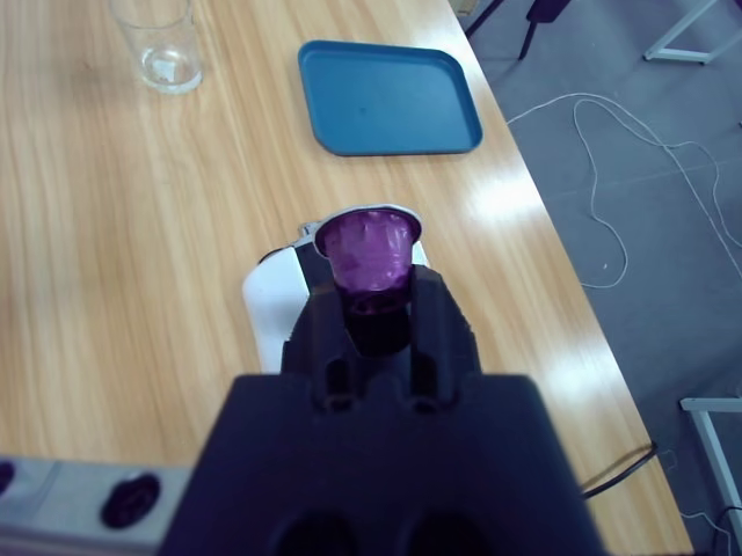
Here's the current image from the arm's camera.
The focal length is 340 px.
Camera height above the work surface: 14.2 inches
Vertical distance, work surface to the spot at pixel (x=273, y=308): 8.0 inches
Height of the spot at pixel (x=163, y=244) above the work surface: 0.0 inches
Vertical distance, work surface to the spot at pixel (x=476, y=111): 0.6 inches
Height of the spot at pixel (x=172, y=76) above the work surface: 0.8 inches
